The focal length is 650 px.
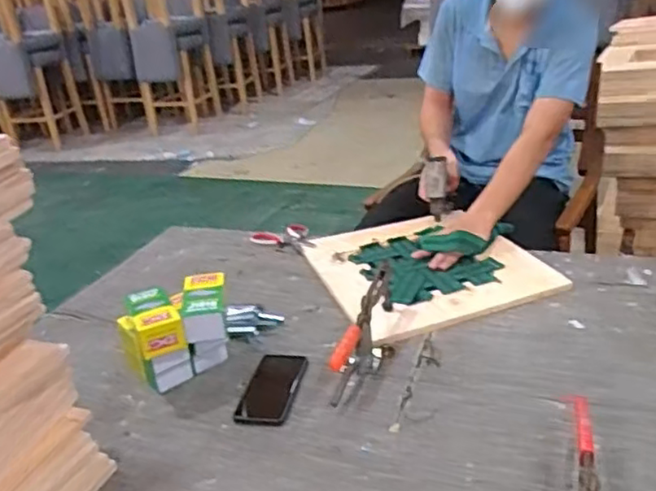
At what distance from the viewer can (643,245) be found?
2104mm

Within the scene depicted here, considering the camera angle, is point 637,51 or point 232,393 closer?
point 232,393

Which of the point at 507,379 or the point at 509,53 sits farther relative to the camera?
the point at 509,53

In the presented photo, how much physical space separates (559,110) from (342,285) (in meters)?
0.611

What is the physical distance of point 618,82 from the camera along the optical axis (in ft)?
6.924

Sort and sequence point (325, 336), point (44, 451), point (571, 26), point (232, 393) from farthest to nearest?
point (571, 26) > point (325, 336) > point (232, 393) > point (44, 451)

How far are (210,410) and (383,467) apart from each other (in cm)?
28.8

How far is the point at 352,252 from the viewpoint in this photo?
1.369 m

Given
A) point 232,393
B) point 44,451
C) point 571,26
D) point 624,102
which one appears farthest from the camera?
point 624,102

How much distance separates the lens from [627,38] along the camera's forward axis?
2.175 meters

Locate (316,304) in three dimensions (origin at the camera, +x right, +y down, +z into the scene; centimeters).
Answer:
(-2.2, 11.1, 122.2)

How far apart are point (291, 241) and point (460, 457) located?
72.6cm

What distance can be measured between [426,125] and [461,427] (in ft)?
3.161

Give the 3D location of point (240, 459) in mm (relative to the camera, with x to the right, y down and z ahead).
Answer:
(-117, 288, 868)

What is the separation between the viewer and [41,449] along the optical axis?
0.782m

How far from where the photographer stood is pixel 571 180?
1640mm

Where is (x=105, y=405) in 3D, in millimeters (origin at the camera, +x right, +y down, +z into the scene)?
(-346, 249, 1006)

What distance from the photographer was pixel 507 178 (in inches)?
54.42

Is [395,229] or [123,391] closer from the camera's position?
[123,391]

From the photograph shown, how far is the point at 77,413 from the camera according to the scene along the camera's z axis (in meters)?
0.844

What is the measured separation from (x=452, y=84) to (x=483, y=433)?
101.7 cm

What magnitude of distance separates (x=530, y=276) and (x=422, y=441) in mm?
468

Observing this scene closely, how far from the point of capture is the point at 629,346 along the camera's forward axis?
1.000m
